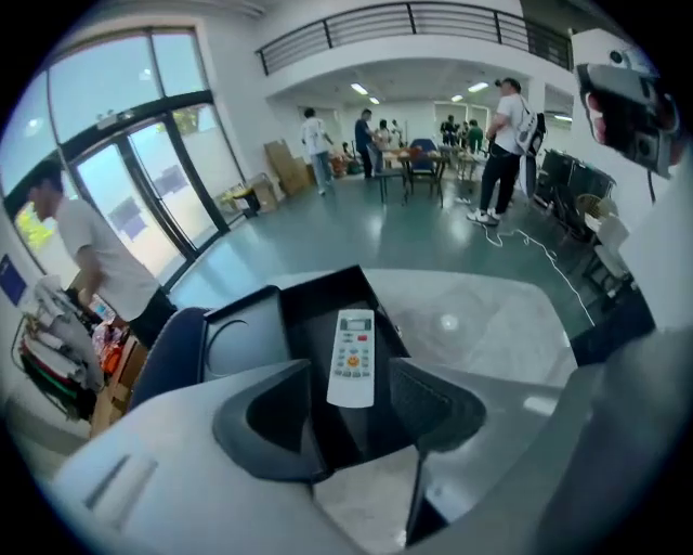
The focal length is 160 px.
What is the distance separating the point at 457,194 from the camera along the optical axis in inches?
80.80

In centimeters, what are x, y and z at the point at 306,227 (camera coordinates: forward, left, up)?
(204.7, 53.4, 67.6)

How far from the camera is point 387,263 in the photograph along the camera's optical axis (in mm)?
1305

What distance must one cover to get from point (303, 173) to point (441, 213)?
3537 mm

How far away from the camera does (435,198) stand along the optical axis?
2.007m

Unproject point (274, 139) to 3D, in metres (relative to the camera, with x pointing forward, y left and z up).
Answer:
(2.752, 1.601, 3.049)

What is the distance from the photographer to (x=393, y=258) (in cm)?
133.0

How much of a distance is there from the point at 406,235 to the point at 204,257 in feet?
9.741

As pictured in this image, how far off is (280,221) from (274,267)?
1125 millimetres

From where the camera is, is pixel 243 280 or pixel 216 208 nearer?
pixel 243 280

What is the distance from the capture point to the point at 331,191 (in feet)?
9.884

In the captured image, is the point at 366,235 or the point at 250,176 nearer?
the point at 366,235

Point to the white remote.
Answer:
(351,359)

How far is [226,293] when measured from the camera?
1.458 metres

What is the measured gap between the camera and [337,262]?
145.1 centimetres

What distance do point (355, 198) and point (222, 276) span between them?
2.190 meters

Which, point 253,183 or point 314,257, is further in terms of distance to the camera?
point 253,183

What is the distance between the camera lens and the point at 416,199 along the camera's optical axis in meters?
2.049
